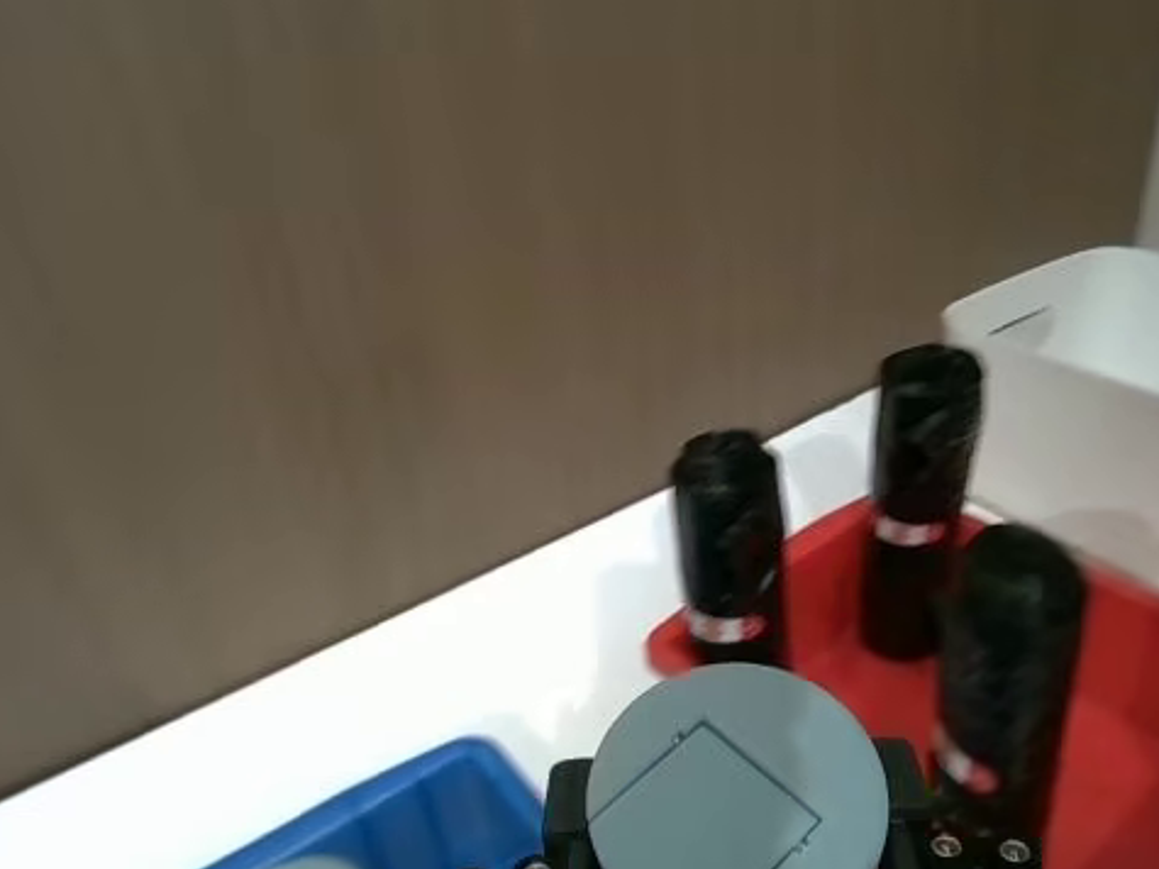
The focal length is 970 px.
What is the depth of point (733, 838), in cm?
16.1
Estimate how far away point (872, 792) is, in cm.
16.4
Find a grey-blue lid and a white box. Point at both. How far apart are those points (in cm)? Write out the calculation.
Grey-blue lid: at (735, 784), depth ≈ 16.5 cm
White box: at (1121, 460), depth ≈ 50.0 cm
Gap across the image ≈ 22.3 cm
Depth gap = 50.0 - 16.5 = 33.5 cm
Straight-line distance = √(gap across the image² + depth gap²) = √(22.3² + 33.5²) = 40.2 cm
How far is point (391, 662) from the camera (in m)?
0.51
